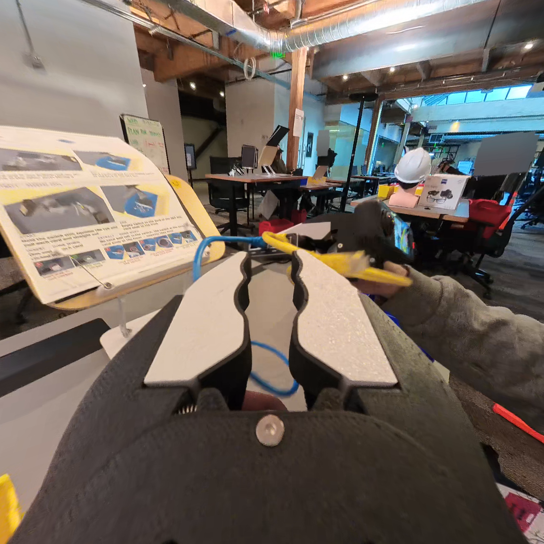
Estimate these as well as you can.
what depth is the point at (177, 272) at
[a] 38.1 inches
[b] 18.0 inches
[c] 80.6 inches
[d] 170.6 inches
b
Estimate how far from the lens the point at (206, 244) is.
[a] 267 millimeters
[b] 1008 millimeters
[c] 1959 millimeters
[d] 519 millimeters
a
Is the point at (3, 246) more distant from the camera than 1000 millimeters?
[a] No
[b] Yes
b
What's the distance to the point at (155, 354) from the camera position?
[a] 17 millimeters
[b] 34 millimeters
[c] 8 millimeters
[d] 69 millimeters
d
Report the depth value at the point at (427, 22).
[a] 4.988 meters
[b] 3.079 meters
b
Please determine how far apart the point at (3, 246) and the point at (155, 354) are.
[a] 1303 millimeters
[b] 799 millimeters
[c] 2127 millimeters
c
